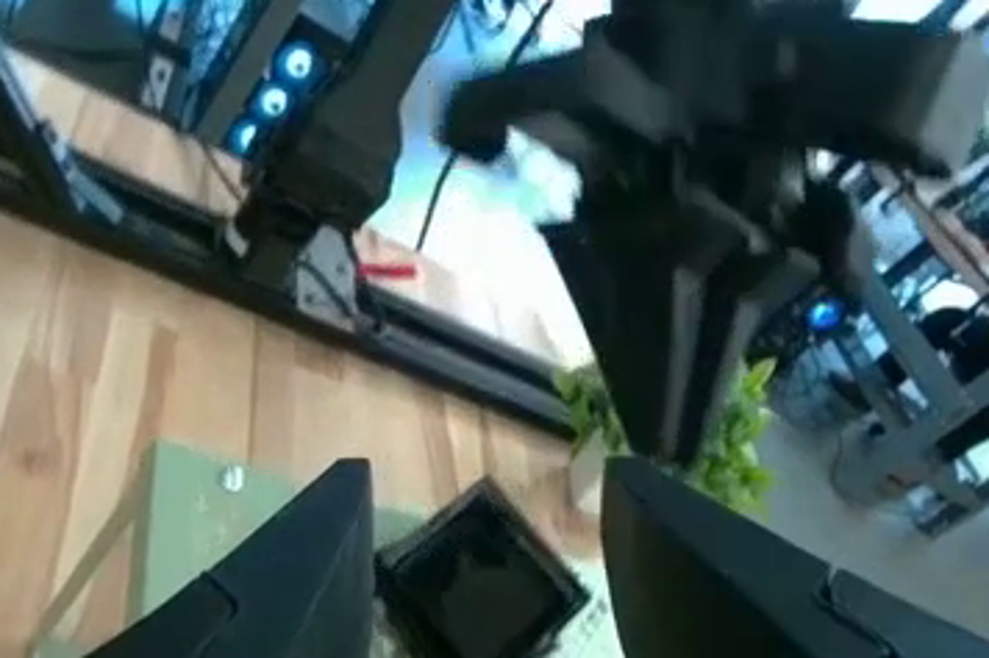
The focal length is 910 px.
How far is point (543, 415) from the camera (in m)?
0.76
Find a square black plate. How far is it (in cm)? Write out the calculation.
Location: (479, 592)
Endpoints: (407, 646), (540, 541)
Size in the image = √((540 − 407)² + (646 − 541)²) = 169 px
True size ≈ 6.3 cm
Depth = focal length × true size ÷ size in the image = 910 × 6.3 ÷ 169 = 33.9 cm
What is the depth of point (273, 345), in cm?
63.8
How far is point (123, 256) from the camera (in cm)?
60.1
